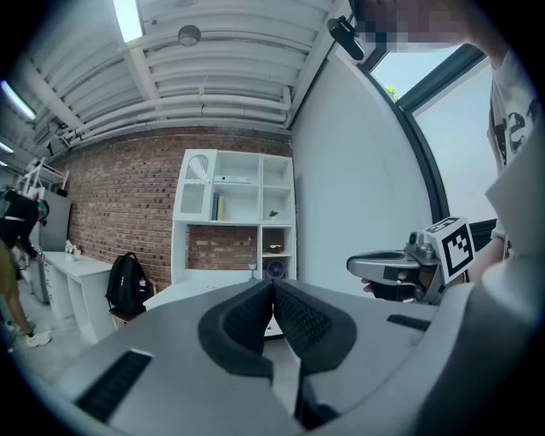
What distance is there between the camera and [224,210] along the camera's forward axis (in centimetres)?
121.5

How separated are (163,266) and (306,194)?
5.636 ft

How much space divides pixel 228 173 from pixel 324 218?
1054mm

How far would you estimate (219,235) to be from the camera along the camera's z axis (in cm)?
127.7

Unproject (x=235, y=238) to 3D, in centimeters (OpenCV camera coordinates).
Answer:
(-38.1, 22.6, 131.2)

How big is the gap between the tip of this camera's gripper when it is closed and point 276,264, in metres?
1.054

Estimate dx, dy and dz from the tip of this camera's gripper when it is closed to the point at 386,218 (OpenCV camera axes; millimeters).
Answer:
(597, -43, 442)

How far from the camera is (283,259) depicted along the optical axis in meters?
1.184

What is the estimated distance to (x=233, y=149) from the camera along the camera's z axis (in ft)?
4.894

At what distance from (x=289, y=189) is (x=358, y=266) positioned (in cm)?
107.1

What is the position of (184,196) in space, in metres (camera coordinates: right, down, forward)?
(-0.730, -0.169, 0.951)

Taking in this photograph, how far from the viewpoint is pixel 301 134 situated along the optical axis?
1.451 meters

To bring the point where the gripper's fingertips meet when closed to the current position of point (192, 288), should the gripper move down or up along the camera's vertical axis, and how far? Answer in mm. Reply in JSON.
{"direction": "down", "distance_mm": 517}

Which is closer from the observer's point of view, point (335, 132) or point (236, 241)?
point (335, 132)

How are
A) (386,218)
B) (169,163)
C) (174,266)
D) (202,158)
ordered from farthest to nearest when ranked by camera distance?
(169,163) → (202,158) → (174,266) → (386,218)

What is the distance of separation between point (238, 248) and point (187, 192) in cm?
72.2

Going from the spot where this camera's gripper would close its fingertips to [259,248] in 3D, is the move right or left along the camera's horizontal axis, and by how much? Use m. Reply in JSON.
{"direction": "left", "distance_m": 0.115}

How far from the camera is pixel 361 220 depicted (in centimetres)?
71.0

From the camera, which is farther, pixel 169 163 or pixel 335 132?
pixel 169 163

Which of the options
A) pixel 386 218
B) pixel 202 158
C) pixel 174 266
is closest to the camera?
pixel 386 218

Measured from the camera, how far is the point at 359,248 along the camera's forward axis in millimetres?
704

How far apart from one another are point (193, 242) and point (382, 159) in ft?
5.493

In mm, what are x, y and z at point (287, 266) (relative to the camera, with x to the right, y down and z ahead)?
(143, 458, 1138)

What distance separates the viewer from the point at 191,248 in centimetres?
118.9

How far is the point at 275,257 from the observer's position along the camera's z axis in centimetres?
118.0

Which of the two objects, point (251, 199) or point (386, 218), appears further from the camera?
point (251, 199)

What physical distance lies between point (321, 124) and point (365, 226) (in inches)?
41.51
